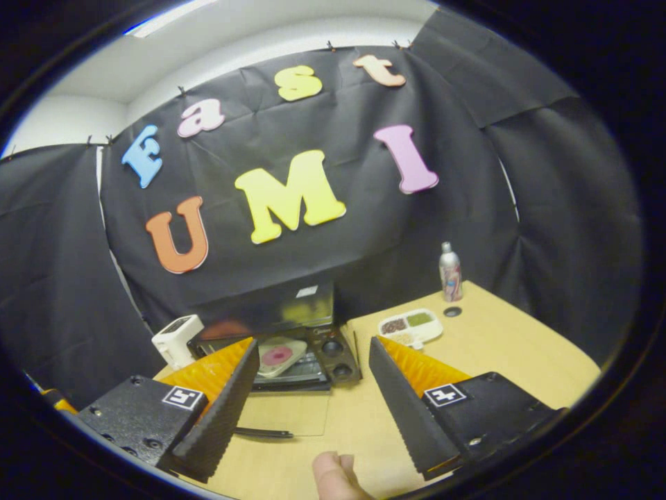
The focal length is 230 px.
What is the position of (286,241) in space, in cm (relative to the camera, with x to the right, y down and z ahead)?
(-15.8, -3.4, 75.6)

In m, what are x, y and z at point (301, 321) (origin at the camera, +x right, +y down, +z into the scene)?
(-0.056, 0.149, 0.386)

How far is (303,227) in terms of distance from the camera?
29.56 inches

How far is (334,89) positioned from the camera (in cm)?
66.9

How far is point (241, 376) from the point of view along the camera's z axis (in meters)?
0.10

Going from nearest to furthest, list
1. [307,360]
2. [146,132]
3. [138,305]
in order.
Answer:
[307,360]
[146,132]
[138,305]

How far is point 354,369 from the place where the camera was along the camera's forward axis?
380 mm

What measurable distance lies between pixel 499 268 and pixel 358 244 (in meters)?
0.63

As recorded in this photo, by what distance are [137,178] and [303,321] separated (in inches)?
38.94

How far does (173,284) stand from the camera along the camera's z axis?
74.7 cm

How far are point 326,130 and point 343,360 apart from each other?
795mm

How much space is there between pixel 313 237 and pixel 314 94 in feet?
2.15

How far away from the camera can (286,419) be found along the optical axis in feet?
1.02

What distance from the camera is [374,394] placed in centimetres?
34.9

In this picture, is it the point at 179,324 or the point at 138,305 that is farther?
the point at 138,305

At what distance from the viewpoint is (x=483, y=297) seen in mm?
559

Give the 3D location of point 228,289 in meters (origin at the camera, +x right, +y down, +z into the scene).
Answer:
(-0.391, 0.171, 0.764)

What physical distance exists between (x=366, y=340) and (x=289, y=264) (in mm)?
390

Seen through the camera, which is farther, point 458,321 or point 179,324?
point 179,324

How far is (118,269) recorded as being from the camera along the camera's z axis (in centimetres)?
68.7

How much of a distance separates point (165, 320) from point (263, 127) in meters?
1.04

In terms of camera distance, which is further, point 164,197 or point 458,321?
point 164,197

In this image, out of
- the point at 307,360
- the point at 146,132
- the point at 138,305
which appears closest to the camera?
the point at 307,360
